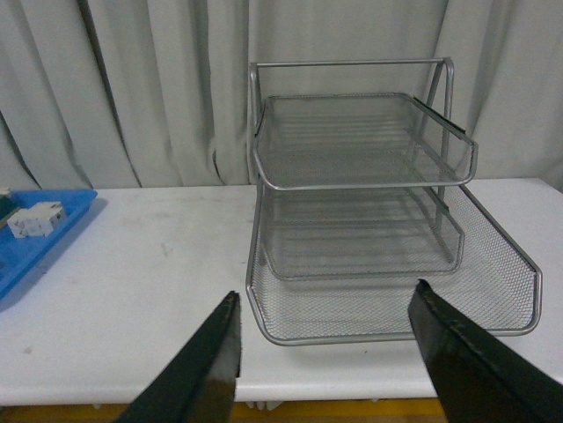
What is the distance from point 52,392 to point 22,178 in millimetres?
537

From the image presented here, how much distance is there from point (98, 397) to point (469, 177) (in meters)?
0.460

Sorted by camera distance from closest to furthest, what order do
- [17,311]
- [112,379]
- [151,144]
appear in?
[112,379] < [17,311] < [151,144]

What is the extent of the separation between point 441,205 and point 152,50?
528 mm

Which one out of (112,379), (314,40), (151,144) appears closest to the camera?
(112,379)

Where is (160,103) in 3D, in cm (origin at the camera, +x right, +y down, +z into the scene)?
(-22.4, -20.7, 64.5)

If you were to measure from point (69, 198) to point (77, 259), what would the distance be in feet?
0.664

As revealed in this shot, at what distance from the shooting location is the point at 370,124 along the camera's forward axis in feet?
2.188

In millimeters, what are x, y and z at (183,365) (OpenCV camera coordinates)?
(-20, 30, 69)

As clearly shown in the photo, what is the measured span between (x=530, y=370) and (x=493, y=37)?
675mm

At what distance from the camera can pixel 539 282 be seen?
11.05 inches

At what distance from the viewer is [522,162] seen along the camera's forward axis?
2.330 feet

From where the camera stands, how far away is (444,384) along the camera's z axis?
8.2 cm

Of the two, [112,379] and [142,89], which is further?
[142,89]

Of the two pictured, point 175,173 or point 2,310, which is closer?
point 2,310

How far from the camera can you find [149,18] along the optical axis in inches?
22.32

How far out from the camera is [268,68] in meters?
0.614

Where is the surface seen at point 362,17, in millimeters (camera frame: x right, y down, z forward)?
(133, -326, 571)

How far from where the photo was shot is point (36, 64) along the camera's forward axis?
0.597 meters

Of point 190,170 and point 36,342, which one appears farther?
point 190,170

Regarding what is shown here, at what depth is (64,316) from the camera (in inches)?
17.57

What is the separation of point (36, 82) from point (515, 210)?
885mm

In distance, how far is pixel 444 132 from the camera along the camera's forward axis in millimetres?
467
